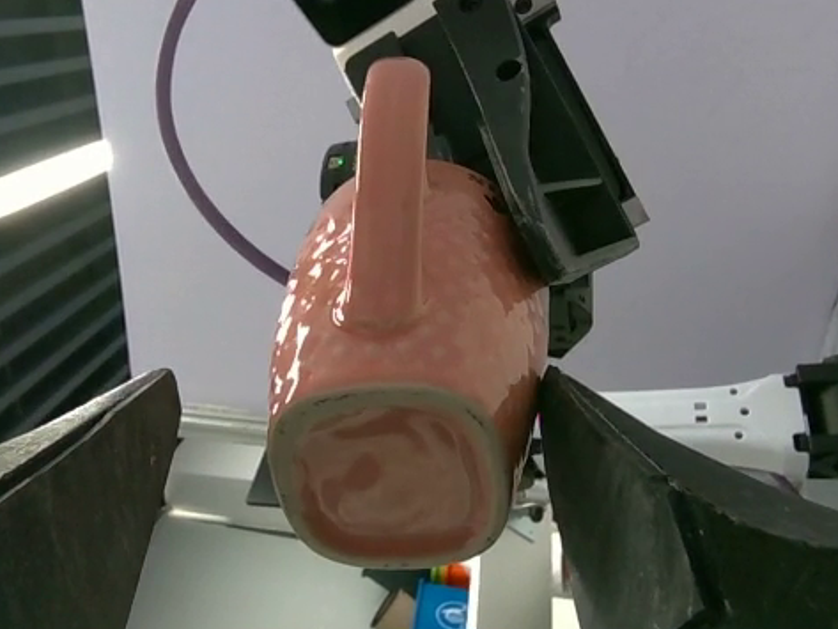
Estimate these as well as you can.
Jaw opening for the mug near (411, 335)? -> about 6 cm
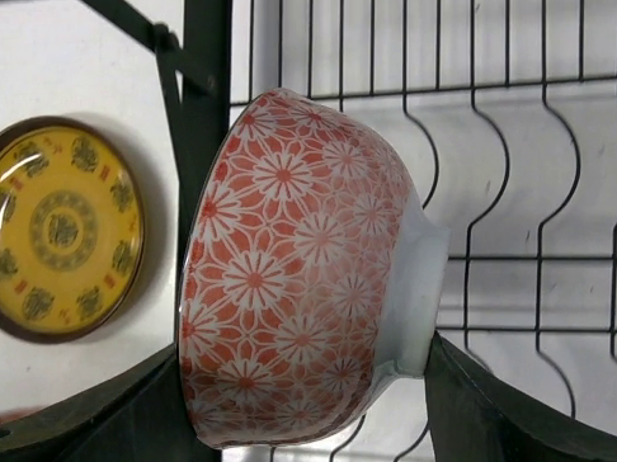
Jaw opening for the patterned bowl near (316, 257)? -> about 6 cm
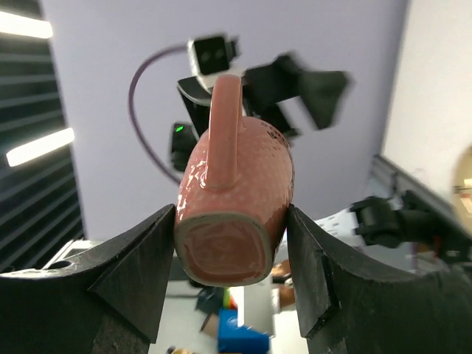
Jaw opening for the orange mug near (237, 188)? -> about 6 cm
